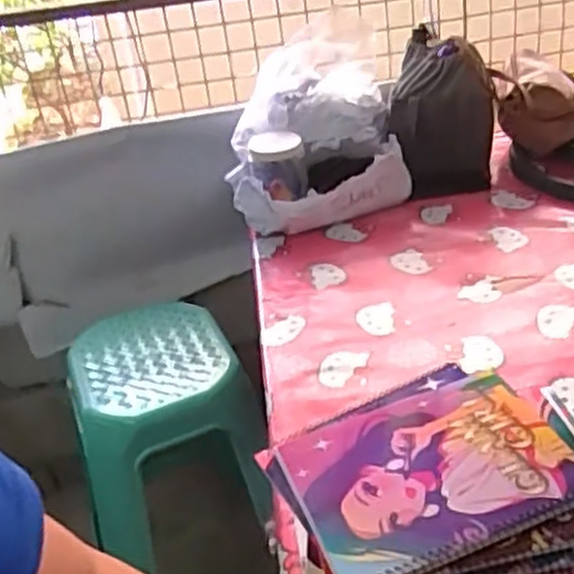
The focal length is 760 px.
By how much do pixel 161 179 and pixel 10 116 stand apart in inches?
12.25

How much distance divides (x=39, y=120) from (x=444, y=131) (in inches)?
30.85

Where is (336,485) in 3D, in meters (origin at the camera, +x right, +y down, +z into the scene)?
(0.037, 0.145, 0.568)

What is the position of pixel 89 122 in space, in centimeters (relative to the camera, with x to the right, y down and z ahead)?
(-38.4, -32.1, 148.0)

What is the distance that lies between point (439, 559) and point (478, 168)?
41.93 inches

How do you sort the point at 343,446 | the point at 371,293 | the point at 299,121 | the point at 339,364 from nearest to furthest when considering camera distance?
the point at 343,446, the point at 339,364, the point at 371,293, the point at 299,121

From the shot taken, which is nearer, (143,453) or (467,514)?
(467,514)

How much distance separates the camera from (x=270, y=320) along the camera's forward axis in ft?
3.784

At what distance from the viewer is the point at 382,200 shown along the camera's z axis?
1344 millimetres

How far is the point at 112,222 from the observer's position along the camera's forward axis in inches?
62.84

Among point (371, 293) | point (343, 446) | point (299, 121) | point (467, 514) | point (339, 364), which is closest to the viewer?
point (467, 514)

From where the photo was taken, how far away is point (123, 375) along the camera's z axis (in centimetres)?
130.9

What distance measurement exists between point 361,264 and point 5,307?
2.535ft

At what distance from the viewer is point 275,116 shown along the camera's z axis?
1.410 meters

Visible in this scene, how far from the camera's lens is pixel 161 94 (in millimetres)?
1490

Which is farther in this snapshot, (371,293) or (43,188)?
(43,188)

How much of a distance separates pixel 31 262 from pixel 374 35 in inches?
32.68

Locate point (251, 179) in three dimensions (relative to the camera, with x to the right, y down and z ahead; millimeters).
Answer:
(-62, -188, 1310)

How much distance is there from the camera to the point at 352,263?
126.3cm

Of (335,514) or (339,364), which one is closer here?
(335,514)

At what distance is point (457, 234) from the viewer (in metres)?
1.291

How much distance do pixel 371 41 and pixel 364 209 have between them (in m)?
0.365

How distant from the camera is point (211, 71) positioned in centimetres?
147.0
